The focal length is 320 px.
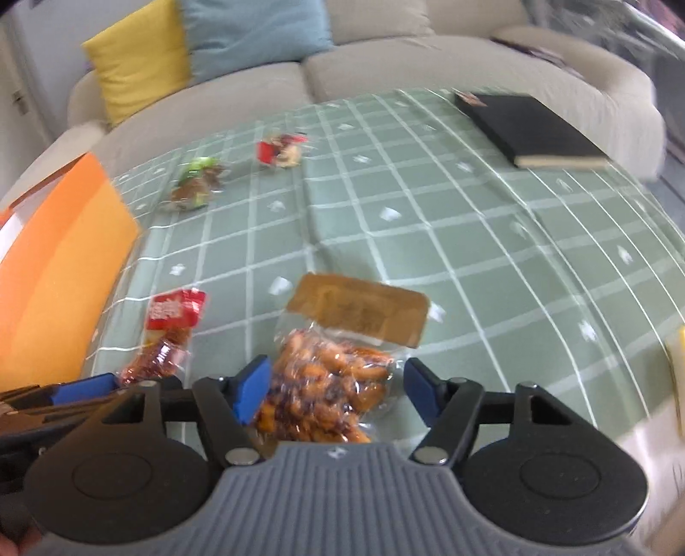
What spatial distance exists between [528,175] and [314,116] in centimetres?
30.5

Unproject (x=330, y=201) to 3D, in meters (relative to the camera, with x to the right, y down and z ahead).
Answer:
(-0.006, -0.077, 0.276)

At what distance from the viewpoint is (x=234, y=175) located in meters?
0.342

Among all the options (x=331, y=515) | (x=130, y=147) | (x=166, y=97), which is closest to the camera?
(x=331, y=515)

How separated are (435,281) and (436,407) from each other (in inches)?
4.87

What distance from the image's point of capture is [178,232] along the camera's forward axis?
0.293 metres

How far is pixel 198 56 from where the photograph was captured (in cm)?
70.8

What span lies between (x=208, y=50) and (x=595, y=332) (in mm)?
1058

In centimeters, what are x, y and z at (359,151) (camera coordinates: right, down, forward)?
(2.4, -15.1, 32.9)

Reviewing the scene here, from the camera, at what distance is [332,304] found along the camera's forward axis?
0.502 feet

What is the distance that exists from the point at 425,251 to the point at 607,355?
15.1cm

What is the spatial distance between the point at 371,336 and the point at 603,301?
0.178 meters

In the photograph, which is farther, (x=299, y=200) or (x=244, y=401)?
(x=299, y=200)

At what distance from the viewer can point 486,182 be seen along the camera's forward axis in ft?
0.867

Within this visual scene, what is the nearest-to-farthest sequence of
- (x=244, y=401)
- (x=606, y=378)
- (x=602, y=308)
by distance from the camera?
(x=244, y=401)
(x=606, y=378)
(x=602, y=308)

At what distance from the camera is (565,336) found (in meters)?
0.163

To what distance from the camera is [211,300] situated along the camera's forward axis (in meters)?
0.228

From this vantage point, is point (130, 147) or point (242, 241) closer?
point (242, 241)

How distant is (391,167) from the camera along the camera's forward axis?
0.981 ft

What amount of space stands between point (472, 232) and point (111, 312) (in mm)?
314

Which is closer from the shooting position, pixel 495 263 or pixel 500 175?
pixel 495 263

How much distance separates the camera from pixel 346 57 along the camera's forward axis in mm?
611

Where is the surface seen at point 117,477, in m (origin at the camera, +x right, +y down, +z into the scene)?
(-0.042, 0.036, 0.042)
